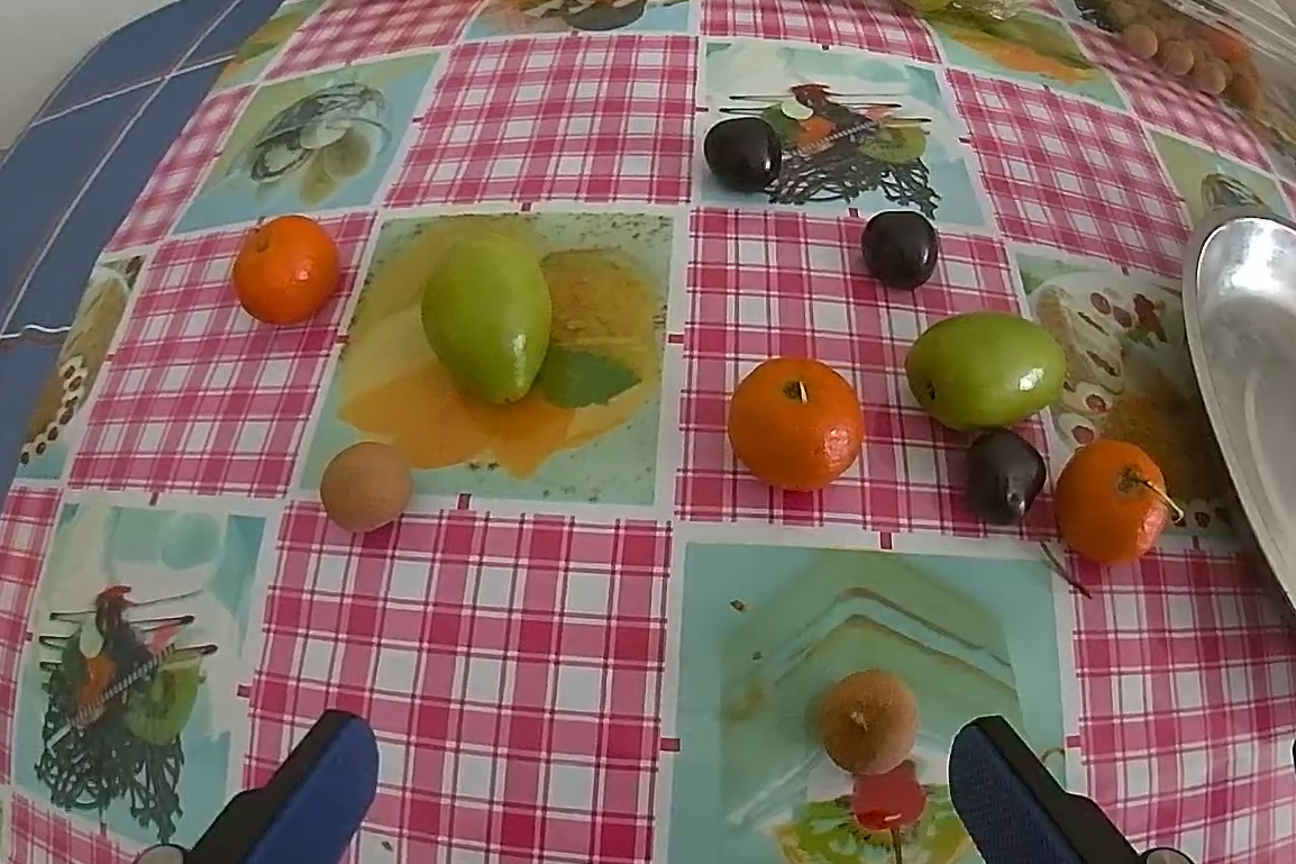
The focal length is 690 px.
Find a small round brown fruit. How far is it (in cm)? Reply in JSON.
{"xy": [867, 718], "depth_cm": 15.5}
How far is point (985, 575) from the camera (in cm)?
18.9
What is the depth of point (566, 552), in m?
0.19
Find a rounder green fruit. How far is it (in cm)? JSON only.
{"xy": [979, 369], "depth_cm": 17.9}
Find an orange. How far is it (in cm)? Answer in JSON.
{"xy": [792, 415], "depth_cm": 17.5}
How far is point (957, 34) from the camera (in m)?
0.29
